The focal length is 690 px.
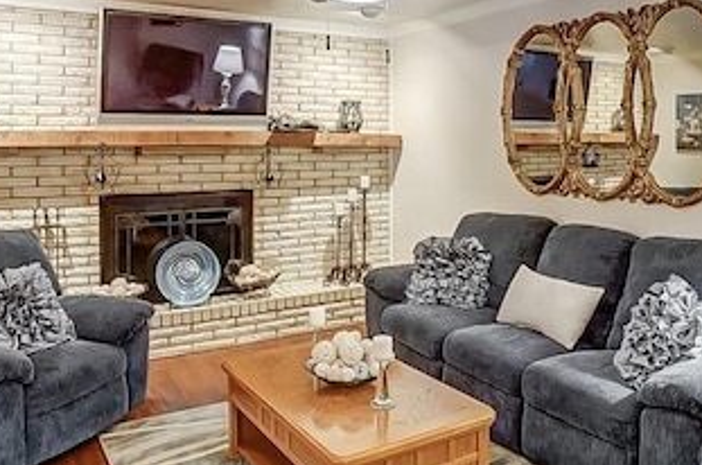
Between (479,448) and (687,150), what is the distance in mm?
1927

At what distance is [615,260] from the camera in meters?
3.53

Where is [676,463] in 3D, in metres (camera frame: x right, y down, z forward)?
(1.16, 0.81, 2.51)

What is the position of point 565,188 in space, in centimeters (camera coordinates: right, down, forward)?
(134, -28, 421)

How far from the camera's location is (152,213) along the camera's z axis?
501 centimetres

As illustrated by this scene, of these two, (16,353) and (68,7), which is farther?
(68,7)

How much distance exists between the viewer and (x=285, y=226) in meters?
5.56

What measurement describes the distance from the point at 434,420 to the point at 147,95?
3.26 meters

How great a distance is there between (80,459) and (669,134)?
3279 mm

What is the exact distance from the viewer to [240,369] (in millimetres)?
3197

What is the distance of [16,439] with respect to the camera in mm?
3109

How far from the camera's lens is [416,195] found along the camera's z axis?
5.63 metres

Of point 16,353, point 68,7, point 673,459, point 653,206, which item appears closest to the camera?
point 673,459

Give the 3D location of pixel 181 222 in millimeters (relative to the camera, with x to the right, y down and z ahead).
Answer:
(-1204, -94, 5128)

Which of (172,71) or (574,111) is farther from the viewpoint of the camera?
(172,71)

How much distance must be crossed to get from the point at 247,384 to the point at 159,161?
2.49 meters

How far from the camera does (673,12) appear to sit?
11.2 feet

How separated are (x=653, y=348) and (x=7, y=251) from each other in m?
3.16

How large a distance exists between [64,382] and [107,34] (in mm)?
2442

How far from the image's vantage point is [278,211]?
5.51m

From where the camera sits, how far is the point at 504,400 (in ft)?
10.8

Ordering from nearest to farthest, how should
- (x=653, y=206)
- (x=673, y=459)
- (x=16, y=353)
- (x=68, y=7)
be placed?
(x=673, y=459) → (x=16, y=353) → (x=653, y=206) → (x=68, y=7)

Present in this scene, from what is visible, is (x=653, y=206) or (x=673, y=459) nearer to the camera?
(x=673, y=459)
